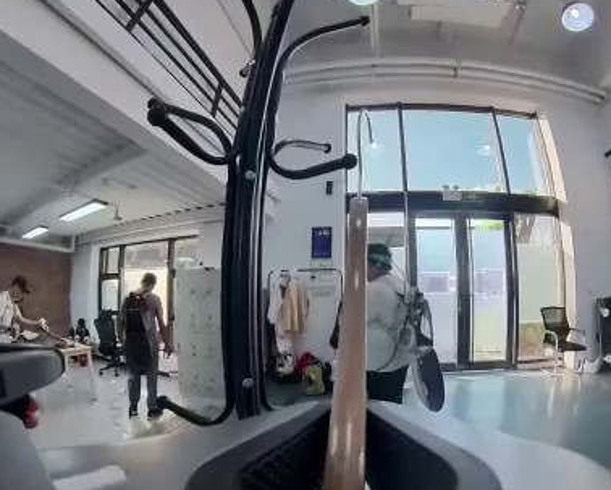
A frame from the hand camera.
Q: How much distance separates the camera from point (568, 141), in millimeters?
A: Roughly 2561 mm
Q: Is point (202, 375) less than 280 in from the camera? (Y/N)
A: Y
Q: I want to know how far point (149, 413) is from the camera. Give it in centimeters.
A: Roughly 230.6 cm
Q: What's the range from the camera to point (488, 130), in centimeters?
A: Roughly 331.5 cm
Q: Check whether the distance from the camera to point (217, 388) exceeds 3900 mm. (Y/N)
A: N
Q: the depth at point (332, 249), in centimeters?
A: Roughly 344.1 cm
